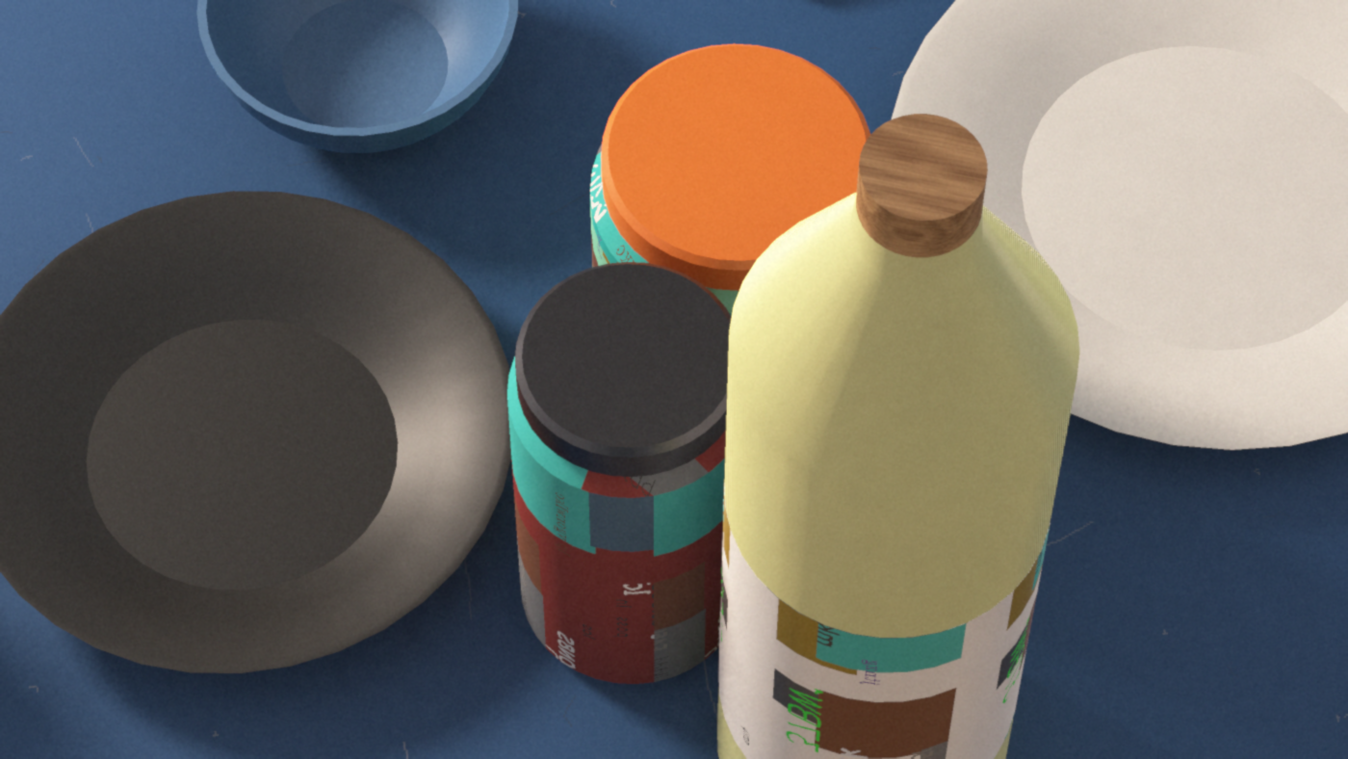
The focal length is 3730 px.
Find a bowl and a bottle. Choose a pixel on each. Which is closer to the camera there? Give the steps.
Bowl: at (356, 65), depth: about 125.9 cm
Bottle: at (890, 465), depth: about 91.0 cm
Comparison: 91.0 < 125.9
Answer: bottle
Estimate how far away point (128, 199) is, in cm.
123.6
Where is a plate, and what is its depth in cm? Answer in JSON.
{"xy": [245, 431], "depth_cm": 118.6}
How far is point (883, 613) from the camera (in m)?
0.969
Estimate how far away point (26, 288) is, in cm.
119.2
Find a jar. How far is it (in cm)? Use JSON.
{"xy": [622, 470], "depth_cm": 103.1}
